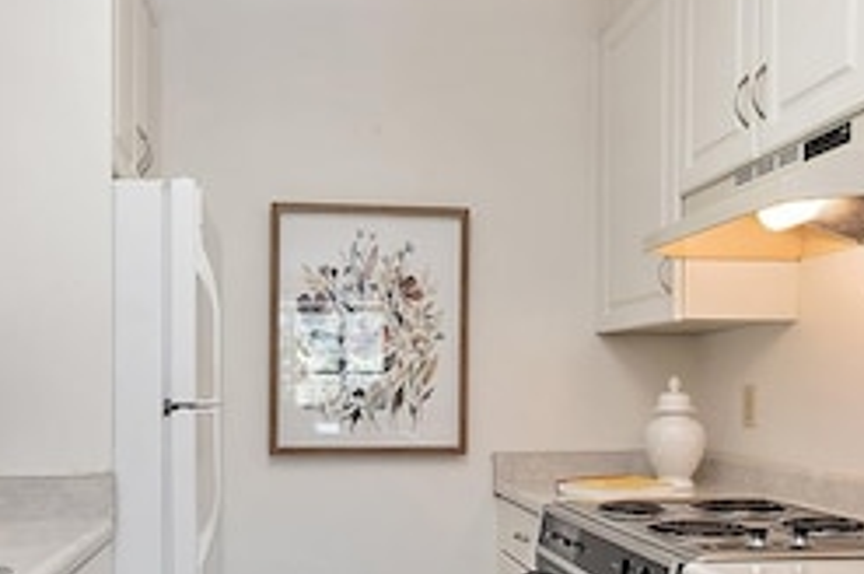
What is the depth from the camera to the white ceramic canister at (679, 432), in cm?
264.3
